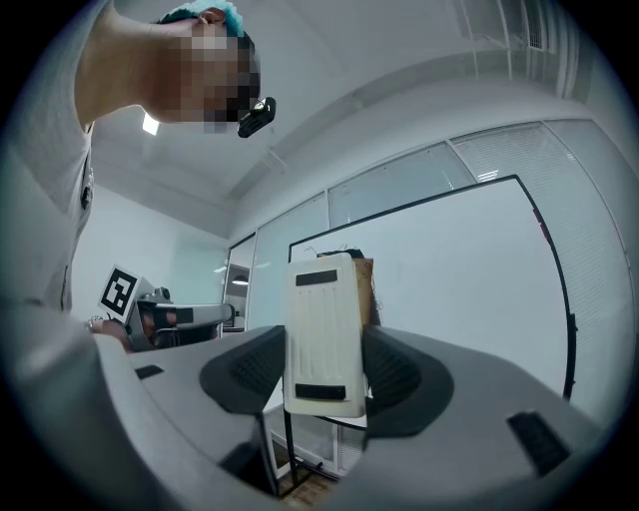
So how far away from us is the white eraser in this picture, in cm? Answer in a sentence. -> The depth of the white eraser is 8.8 centimetres.
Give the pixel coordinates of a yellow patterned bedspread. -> I can't spot any yellow patterned bedspread.
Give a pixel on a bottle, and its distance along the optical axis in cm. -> This photo doesn't show any bottle.
